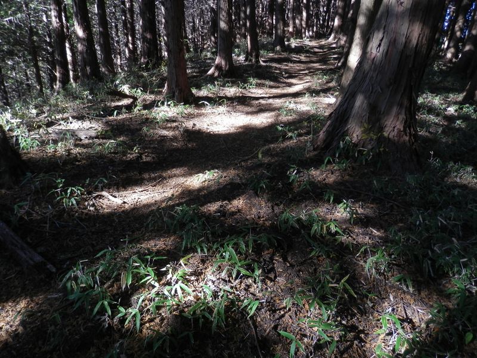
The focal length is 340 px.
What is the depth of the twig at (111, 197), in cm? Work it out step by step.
Opposite edges: (92, 193), (127, 203)
Real span ≈ 31.9 cm
Span in pixels = √((127 - 92)² + (203 - 193)²) = 36 px
Depth = focal length × real span / span in pixels = 340 × 31.9 / 36 = 301.3 cm
